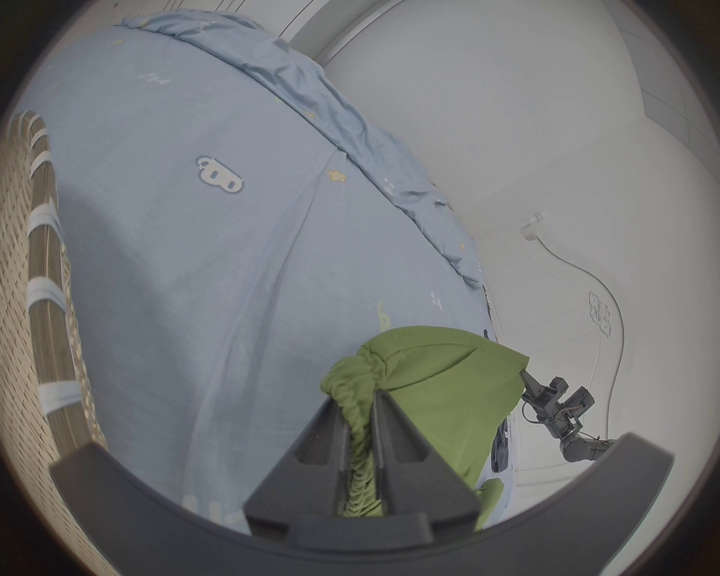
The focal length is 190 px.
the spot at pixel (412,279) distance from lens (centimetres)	34.0
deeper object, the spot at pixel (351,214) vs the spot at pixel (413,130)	spot at pixel (413,130)
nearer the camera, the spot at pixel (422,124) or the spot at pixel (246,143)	spot at pixel (246,143)
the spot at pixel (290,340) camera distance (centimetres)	13.8
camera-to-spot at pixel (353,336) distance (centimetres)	18.6
